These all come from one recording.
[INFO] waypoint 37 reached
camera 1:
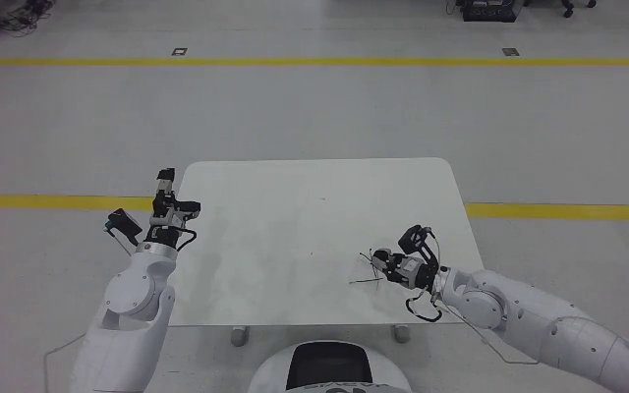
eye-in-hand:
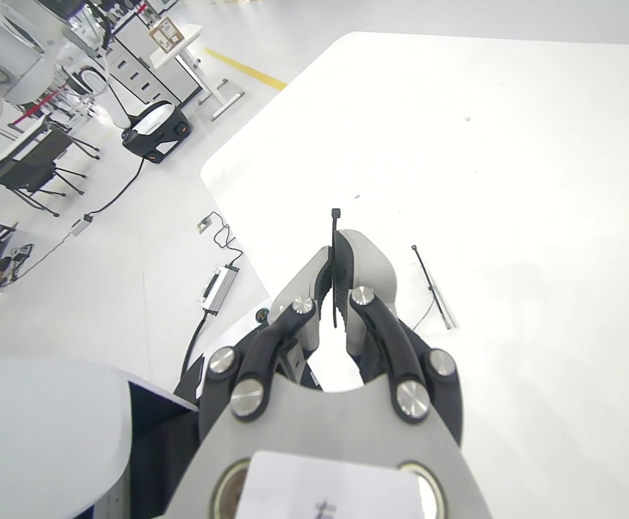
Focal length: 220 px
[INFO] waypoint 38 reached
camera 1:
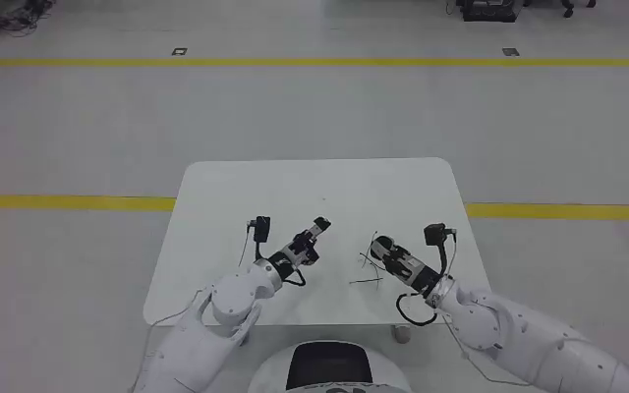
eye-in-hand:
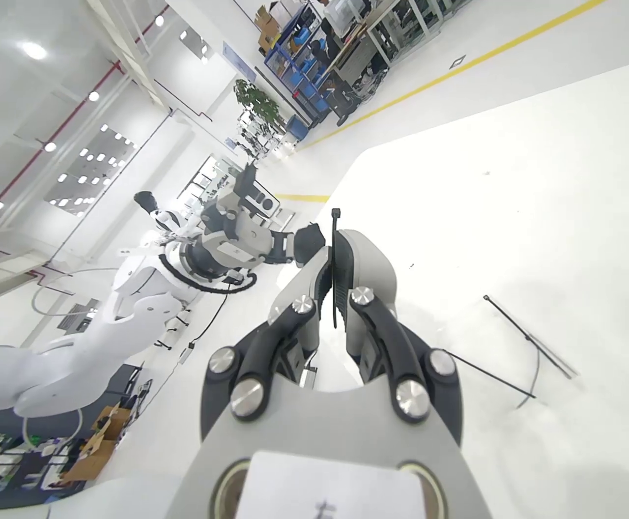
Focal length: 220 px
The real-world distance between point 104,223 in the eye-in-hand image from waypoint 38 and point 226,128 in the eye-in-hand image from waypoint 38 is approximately 12.2 feet.
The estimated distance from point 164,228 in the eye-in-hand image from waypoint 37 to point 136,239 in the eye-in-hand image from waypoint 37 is 1.2 feet.
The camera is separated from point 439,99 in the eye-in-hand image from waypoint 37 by 1.2 feet.
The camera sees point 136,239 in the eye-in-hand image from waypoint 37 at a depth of 6.6 feet.
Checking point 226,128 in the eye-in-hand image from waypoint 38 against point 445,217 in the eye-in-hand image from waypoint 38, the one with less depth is point 445,217 in the eye-in-hand image from waypoint 38.
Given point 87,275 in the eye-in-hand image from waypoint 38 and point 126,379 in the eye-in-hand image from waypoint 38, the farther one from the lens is point 87,275 in the eye-in-hand image from waypoint 38.
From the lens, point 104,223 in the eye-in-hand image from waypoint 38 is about 17.3 feet away.
